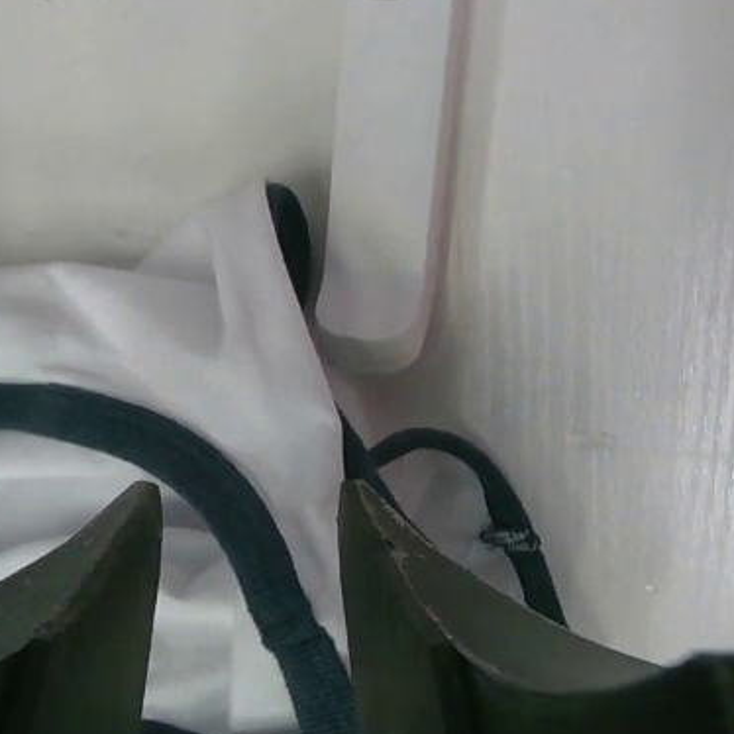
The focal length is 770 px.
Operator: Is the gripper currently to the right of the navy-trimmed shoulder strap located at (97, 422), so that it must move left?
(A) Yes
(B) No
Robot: A
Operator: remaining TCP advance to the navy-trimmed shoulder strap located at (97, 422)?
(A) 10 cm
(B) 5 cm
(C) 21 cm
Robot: B
